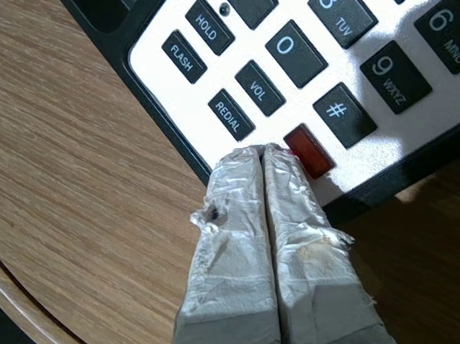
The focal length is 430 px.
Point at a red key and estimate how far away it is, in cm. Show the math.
Pixel: (308, 151)
Endpoints: (293, 130), (324, 173)
Span in the image = √((324 - 293)² + (173 - 130)²) = 53 px
Real span ≈ 1.6 cm
Depth = focal length · real span / span in the image = 430 · 1.6 / 53 = 13.0 cm
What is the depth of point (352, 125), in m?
0.117
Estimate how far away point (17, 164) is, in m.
0.217
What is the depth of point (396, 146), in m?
0.114
